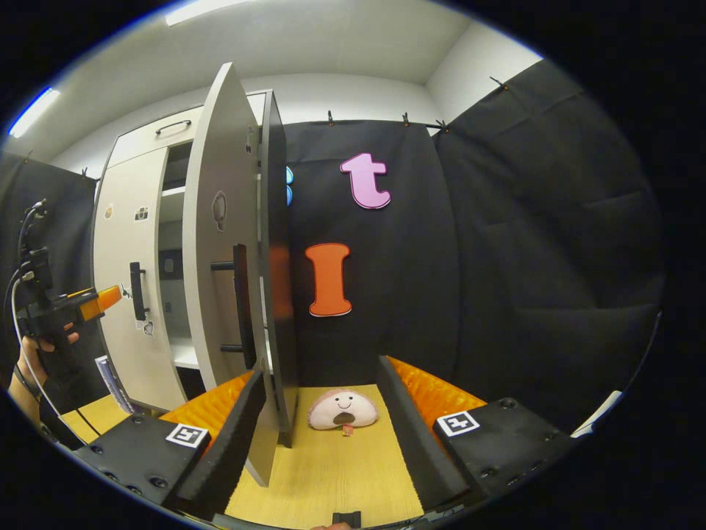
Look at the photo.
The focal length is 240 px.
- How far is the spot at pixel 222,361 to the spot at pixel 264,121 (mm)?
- 545 mm
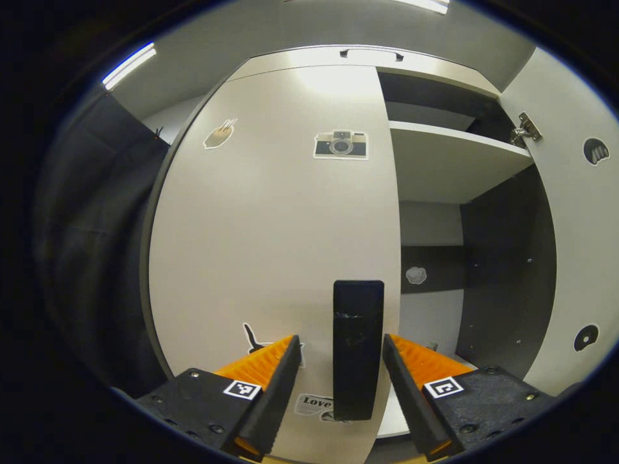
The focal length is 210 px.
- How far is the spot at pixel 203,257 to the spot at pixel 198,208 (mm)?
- 58 mm
